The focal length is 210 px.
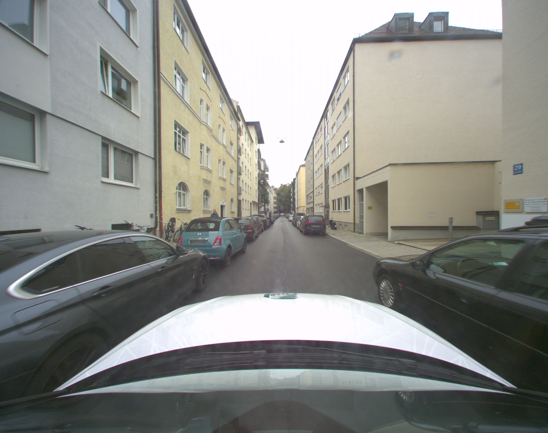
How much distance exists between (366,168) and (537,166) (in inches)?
449

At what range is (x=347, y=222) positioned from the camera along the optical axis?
18.3 meters

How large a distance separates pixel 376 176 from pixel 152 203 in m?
12.2

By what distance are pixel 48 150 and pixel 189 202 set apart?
26.1 feet

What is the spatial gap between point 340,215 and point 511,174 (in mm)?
14847

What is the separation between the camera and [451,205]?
10.7 meters

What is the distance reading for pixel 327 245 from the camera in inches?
411

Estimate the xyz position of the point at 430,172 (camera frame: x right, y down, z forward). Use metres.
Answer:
(8.02, -2.20, 10.77)

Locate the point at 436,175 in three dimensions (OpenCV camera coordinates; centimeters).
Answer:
(832, -205, 1074)

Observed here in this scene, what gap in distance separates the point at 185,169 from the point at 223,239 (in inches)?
324

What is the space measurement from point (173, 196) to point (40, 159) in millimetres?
5968

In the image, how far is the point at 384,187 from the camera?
14.2 meters

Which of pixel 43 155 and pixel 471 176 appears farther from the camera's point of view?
pixel 471 176

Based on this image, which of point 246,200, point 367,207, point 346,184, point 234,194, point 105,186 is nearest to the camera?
point 105,186

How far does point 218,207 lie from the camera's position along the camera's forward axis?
18.6 meters

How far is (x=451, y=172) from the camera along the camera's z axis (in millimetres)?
10674

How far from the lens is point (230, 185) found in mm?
23134

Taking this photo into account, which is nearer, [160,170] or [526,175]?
[526,175]

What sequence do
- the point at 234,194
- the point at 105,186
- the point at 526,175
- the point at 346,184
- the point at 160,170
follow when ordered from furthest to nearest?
the point at 234,194, the point at 346,184, the point at 160,170, the point at 105,186, the point at 526,175

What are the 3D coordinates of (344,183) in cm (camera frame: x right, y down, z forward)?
(614, -289, 1890)

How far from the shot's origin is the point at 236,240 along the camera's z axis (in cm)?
696

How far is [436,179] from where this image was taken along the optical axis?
1076 centimetres

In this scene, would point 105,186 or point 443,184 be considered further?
point 443,184
